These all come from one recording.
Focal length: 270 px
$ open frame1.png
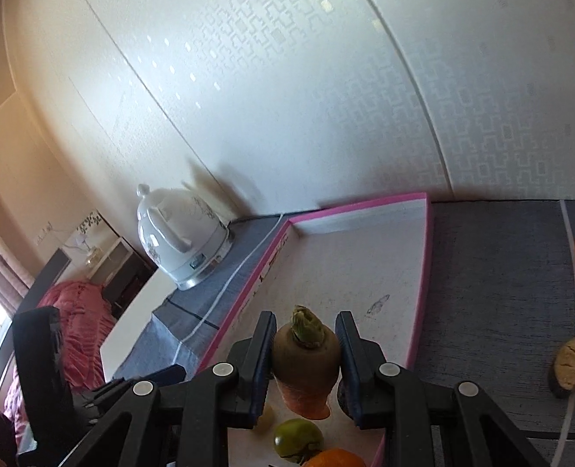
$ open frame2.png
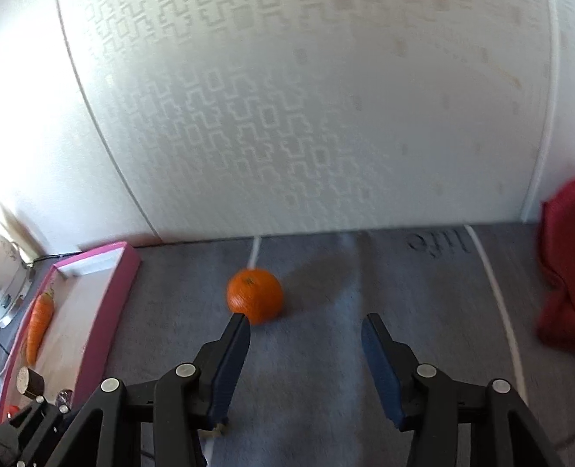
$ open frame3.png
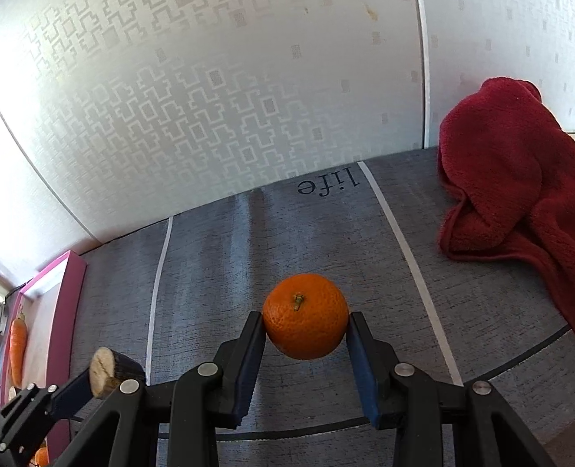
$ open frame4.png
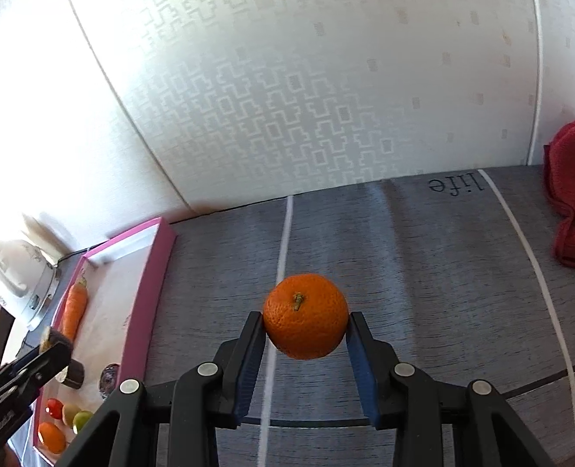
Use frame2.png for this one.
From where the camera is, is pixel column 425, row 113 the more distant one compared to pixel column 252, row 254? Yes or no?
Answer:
no
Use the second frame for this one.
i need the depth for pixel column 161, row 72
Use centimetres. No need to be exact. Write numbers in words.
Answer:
sixteen centimetres
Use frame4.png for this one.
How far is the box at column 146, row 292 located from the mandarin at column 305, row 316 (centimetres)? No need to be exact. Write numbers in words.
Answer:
eighteen centimetres
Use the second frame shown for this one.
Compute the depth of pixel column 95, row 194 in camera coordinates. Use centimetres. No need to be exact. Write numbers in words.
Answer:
twenty-five centimetres
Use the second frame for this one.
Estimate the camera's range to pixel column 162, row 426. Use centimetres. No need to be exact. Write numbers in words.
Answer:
five centimetres
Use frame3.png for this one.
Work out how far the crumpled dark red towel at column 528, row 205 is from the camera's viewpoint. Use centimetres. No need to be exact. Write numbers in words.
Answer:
thirteen centimetres
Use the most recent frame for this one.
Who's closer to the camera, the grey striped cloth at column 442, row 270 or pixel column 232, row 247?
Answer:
the grey striped cloth at column 442, row 270
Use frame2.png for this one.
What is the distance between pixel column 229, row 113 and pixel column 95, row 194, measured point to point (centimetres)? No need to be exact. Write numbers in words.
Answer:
twenty centimetres
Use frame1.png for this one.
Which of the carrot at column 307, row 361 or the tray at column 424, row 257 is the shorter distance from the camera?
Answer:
the carrot
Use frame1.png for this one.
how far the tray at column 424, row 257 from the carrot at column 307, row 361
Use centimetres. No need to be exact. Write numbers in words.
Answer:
fourteen centimetres
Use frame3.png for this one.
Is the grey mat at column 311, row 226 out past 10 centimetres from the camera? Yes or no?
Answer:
yes
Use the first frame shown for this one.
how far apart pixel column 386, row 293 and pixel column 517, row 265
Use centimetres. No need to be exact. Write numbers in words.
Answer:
twelve centimetres
